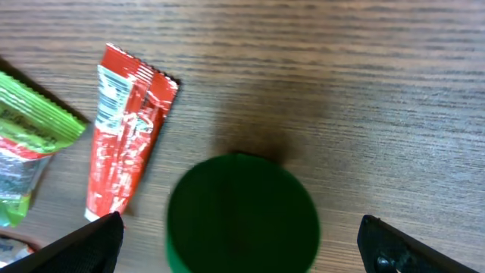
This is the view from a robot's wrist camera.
[INFO] wrist frame vert delta from the tool axis to the barcode at x=115, y=86: Up: 46 mm.
[INFO] finger-to-green packet at x=41, y=128 gap: 117 mm.
[INFO] L/R of the red-and-white packet at x=137, y=89 w.r.t. gripper: Left.
[INFO] the barcode at x=115, y=86 left/right of gripper: Left.
[INFO] the barcode at x=115, y=86 distance to camera: 110 mm.
[INFO] the red-and-white packet at x=137, y=89 z distance from camera: 110 mm.
